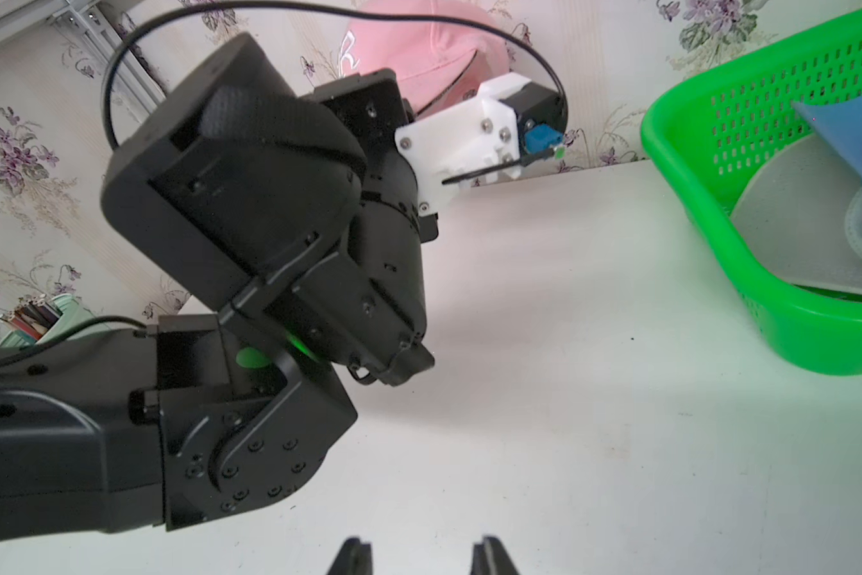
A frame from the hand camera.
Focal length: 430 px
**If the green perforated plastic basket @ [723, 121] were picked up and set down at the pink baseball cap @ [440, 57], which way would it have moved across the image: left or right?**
left

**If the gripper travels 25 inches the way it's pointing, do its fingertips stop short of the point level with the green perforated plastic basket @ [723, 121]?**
Nope

